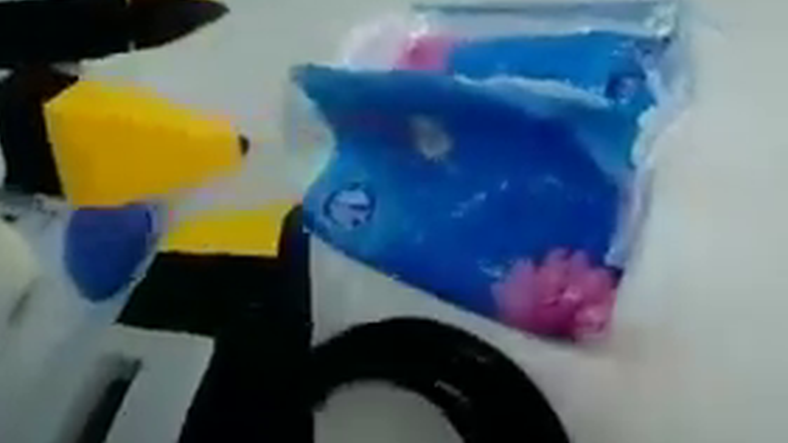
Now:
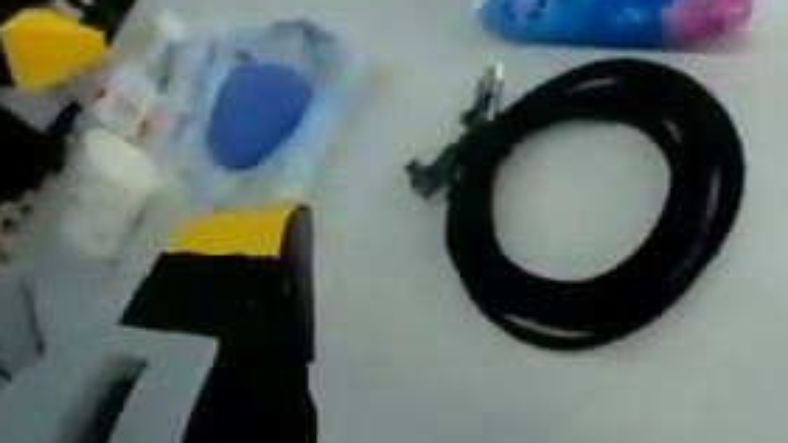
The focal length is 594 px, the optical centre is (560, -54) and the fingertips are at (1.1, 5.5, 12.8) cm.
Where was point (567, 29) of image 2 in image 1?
[394, 254]
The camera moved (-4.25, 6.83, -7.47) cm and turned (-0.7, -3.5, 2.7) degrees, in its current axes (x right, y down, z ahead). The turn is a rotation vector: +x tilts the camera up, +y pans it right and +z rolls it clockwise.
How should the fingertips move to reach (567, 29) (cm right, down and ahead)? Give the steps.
Match in image 1: (394, 254)
Lens distortion: too large to triangulate
Depth ≈ 24.9 cm
Right of the camera = (x − centre x) × depth / focal length = (567 − 560) × 24.9 / 594 = 0.3 cm
Down from the camera = (y − centre y) × depth / focal length = (29 − (-54)) × 24.9 / 594 = 3.5 cm
Offset = (right, down, depth) − fingertips = (0.3, 3.5, 24.9) − (1.1, 5.5, 12.8) = (-0.8, -2.0, 12.1) cm
Would the fingertips close on that exact spot? no
